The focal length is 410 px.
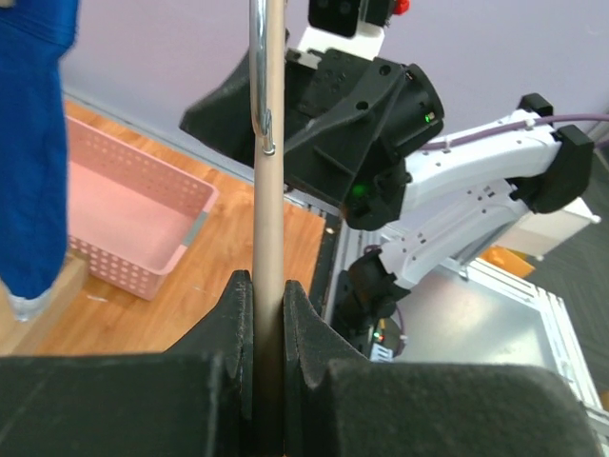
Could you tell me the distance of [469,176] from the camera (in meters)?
0.441

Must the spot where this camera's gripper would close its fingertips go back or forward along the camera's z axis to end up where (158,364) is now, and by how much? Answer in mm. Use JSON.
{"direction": "back", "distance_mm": 115}

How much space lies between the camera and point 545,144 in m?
0.436

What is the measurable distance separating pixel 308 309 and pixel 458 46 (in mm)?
727

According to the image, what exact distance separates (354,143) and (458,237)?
1.110 ft

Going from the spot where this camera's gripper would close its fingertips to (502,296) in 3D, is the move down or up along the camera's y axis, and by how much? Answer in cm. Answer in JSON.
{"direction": "down", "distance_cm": 13.3}

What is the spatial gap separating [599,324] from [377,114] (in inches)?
118.69

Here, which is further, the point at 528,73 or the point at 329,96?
the point at 528,73

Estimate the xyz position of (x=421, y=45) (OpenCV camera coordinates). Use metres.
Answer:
(0.197, -0.312, 0.714)

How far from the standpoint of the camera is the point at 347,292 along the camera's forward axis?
73.1 centimetres

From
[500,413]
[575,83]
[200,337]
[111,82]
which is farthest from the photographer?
[111,82]

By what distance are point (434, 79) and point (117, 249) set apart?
611mm

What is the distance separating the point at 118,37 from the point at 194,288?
0.541m

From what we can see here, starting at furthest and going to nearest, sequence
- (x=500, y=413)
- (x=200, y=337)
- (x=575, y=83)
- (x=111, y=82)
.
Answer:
(x=111, y=82)
(x=575, y=83)
(x=200, y=337)
(x=500, y=413)

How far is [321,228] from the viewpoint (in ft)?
2.790

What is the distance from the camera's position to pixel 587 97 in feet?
2.373

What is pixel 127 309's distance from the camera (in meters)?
0.556

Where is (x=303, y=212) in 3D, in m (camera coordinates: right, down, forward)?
(-0.005, -0.033, 0.862)

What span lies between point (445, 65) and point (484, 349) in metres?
0.531

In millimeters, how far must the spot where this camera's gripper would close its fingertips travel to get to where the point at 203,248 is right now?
562

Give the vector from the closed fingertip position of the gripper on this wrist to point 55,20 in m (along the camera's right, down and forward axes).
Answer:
(-0.085, -0.101, 0.004)

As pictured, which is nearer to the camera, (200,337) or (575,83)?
(200,337)

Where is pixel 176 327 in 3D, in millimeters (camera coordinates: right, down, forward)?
(-183, 140, 571)

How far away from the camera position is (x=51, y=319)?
1.589 feet

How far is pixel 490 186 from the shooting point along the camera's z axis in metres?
0.528

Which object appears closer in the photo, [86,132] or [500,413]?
[500,413]

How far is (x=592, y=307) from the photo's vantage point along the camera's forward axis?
8.939 feet
